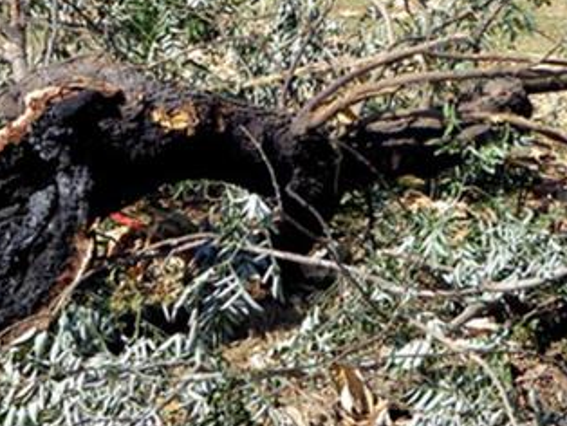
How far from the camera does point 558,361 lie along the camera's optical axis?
194 inches

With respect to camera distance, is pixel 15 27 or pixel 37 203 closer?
pixel 37 203

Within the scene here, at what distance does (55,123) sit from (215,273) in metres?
0.72

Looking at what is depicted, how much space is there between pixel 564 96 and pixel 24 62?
301 centimetres

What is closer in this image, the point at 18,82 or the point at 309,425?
the point at 309,425

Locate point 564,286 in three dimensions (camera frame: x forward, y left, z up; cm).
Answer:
(483, -80, -21)

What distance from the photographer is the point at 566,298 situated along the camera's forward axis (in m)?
4.90

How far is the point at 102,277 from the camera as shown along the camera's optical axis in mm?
5012

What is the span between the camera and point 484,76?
5114mm

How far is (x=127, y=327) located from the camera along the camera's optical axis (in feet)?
17.5

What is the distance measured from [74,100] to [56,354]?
0.87m

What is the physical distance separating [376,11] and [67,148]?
1.80m

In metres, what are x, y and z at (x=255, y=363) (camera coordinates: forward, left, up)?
(5.13, 0.08, -0.46)

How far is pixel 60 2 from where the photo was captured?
6163mm

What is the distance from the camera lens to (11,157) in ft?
16.1

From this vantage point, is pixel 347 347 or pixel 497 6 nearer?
pixel 347 347

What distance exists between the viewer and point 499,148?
4994 mm

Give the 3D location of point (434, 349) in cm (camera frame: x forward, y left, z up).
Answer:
(428, -38, -34)

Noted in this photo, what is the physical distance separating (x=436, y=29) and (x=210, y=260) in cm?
148

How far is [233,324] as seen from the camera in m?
5.27

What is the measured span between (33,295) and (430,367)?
1236mm
